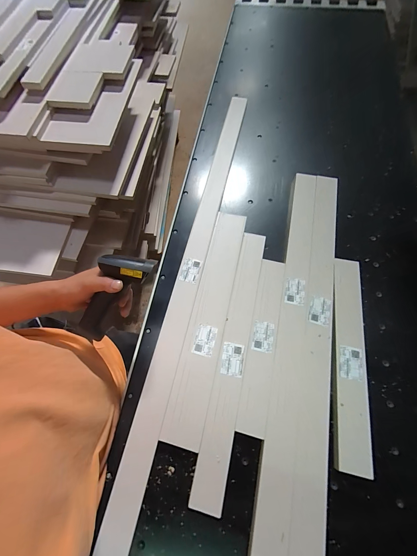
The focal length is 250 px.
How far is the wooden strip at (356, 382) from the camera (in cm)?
46.8
